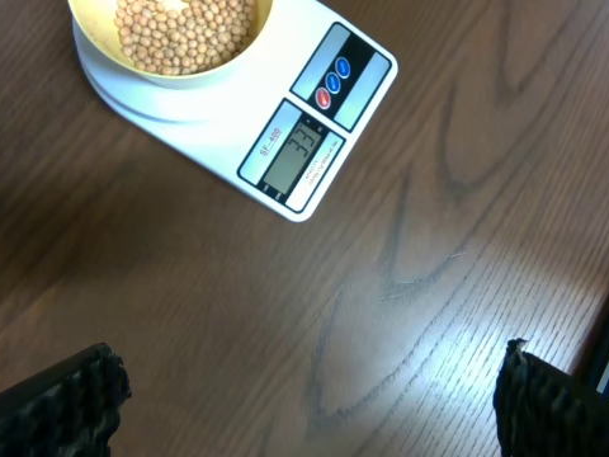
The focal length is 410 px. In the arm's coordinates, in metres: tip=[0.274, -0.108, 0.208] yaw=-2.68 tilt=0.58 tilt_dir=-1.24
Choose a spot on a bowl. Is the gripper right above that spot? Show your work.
Bowl: pixel (103, 26)
Going straight down, the gripper lands at: (286, 308)
Offset right in the image: about -0.119 m
Offset up in the image: about 0.176 m
Image right, in the arm's axes = (cos(yaw), sin(yaw)) = (cos(-2.68), sin(-2.68)) = (-0.895, -0.445)
Image up, in the arm's axes = (-sin(yaw), cos(yaw)) = (0.445, -0.895)
Move = offset right * image right + offset up * image up = -0.119 * (-0.895, -0.445) + 0.176 * (0.445, -0.895) = (0.185, -0.105) m
New position = tip + move = (0.274, -0.108) + (0.185, -0.105) = (0.459, -0.213) m
Distance to move = sqrt(0.185^2 + (-0.105)^2) = 0.213 m
Lined up (within 0.02 m)? 0.213 >= 0.02, so no
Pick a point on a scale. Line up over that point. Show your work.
Scale: pixel (267, 126)
Going straight down, the gripper lands at: (286, 308)
Offset right in the image: about -0.018 m
Offset up in the image: about 0.131 m
Image right, in the arm's axes = (cos(yaw), sin(yaw)) = (cos(-2.68), sin(-2.68)) = (-0.895, -0.445)
Image up, in the arm's axes = (-sin(yaw), cos(yaw)) = (0.445, -0.895)
Move = offset right * image right + offset up * image up = -0.018 * (-0.895, -0.445) + 0.131 * (0.445, -0.895) = (0.074, -0.109) m
New position = tip + move = (0.274, -0.108) + (0.074, -0.109) = (0.348, -0.217) m
Distance to move = sqrt(0.074^2 + (-0.109)^2) = 0.132 m
Lined up before the move (within 0.02 m)? 0.132 >= 0.02, so no
